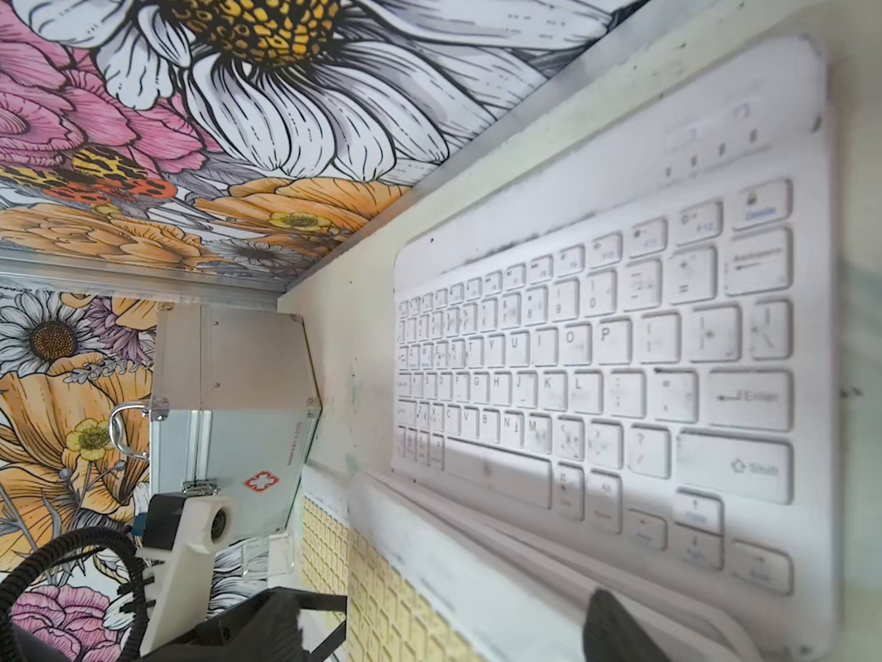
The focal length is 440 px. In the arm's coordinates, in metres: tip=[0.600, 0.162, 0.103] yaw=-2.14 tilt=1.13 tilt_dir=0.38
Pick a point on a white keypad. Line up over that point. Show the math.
White keypad: pixel (607, 371)
Where the gripper would land: (685, 549)
Gap right in the image ≈ -0.028 m
Gap up in the image ≈ 0.053 m
Image right, in the arm's axes = (cos(yaw), sin(yaw)) = (cos(-2.14), sin(-2.14)) = (-0.539, -0.842)
Image up, in the arm's axes = (-sin(yaw), cos(yaw)) = (0.842, -0.539)
Move = gap right · image right + gap up · image up = -0.028 · (-0.539, -0.842) + 0.053 · (0.842, -0.539) = (0.060, -0.005) m
New position = tip + move = (0.600, 0.162) + (0.060, -0.005) = (0.660, 0.157) m
Length of the move = √(0.060² + (-0.005)²) = 0.060 m
Already lined up (within 0.02 m)? 0.060 ≥ 0.02, so no
